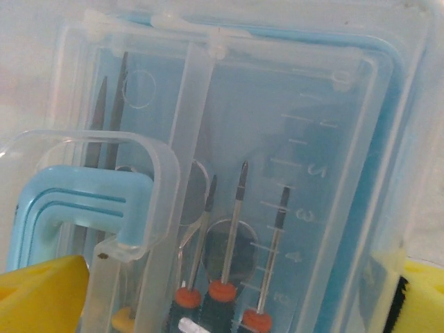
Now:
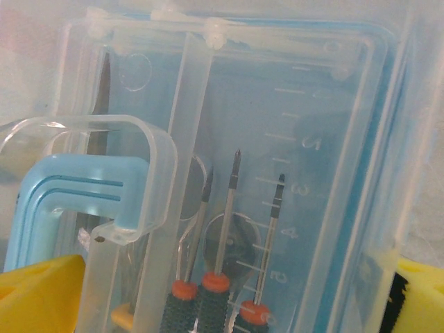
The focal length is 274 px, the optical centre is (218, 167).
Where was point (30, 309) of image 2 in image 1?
on the gripper
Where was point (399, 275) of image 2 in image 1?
on the gripper
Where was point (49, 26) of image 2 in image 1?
out of view
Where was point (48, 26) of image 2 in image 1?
out of view
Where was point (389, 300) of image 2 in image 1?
on the gripper
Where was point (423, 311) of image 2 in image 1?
on the gripper
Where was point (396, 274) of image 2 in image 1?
on the gripper
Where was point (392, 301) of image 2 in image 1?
on the gripper
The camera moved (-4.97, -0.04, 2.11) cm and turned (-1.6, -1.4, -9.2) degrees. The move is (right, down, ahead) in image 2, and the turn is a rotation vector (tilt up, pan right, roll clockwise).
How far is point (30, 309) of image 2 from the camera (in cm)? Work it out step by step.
Match in image 1: it moves with the camera, so can't triangulate
Depth by eye ≈ 6.8 cm
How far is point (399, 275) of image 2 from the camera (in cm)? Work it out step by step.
Match in image 1: it moves with the camera, so can't triangulate
Depth by eye ≈ 7.5 cm
